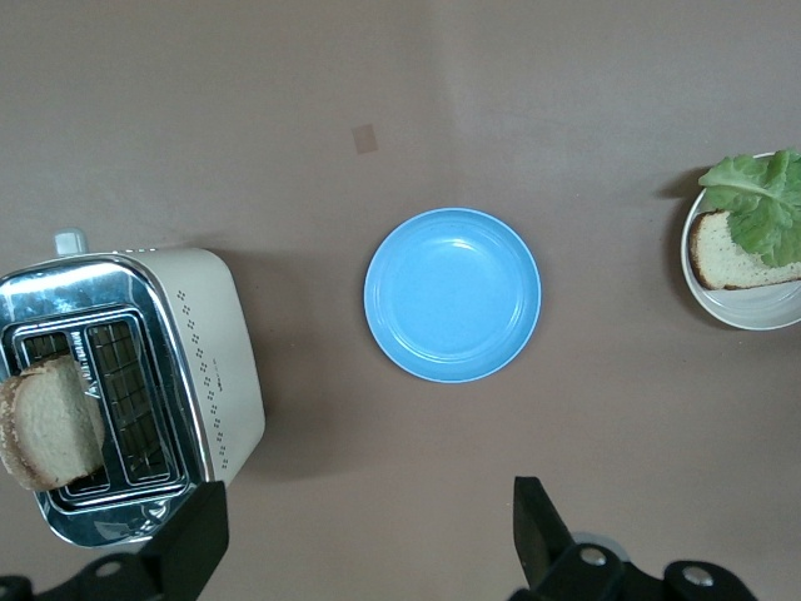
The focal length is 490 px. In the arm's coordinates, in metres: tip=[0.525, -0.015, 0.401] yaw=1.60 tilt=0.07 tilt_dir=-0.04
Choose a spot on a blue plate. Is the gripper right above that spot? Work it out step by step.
Blue plate: pixel (454, 293)
Going straight down, the gripper lands at: (397, 304)
Offset right in the picture ≈ 0.066 m
Offset up in the picture ≈ 0.010 m
Picture right, in the arm's axes = (cos(yaw), sin(yaw)) = (cos(1.60), sin(1.60)) = (-0.029, 1.000)
Picture up, in the arm's axes = (-sin(yaw), cos(yaw)) = (-1.000, -0.029)
Move = offset right × picture right + offset up × picture up = 0.066 × (-0.029, 1.000) + 0.010 × (-1.000, -0.029) = (-0.012, 0.066) m
New position = tip + move = (0.525, -0.015) + (-0.012, 0.066) = (0.513, 0.051) m
Distance to move = √((-0.012)² + 0.066²) = 0.067 m
Lined up (within 0.02 m)? 0.067 ≥ 0.02, so no
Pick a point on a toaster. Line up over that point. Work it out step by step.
Toaster: pixel (207, 338)
Going straight down, the gripper lands at: (397, 304)
Offset right in the picture ≈ -0.172 m
Offset up in the picture ≈ -0.011 m
Picture right, in the arm's axes = (cos(yaw), sin(yaw)) = (cos(1.60), sin(1.60)) = (-0.029, 1.000)
Picture up, in the arm's axes = (-sin(yaw), cos(yaw)) = (-1.000, -0.029)
Move = offset right × picture right + offset up × picture up = -0.172 × (-0.029, 1.000) + (-0.011) × (-1.000, -0.029) = (0.016, -0.172) m
New position = tip + move = (0.525, -0.015) + (0.016, -0.172) = (0.541, -0.187) m
Distance to move = √(0.016² + (-0.172)²) = 0.173 m
Lined up before the move (within 0.02 m)? 0.173 ≥ 0.02, so no
